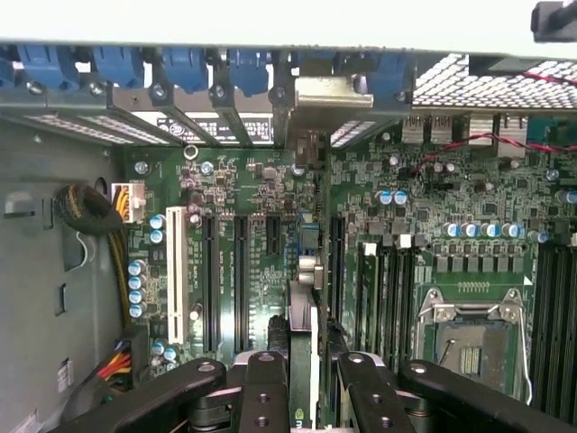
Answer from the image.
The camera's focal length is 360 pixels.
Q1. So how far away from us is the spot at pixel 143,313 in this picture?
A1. approx. 23.3 centimeters

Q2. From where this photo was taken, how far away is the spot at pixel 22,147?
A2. approx. 14.6 centimeters

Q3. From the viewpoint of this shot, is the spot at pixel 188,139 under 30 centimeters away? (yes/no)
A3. yes

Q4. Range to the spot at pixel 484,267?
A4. approx. 23.3 centimeters

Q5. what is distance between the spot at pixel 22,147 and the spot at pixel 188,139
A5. approx. 8.1 centimeters

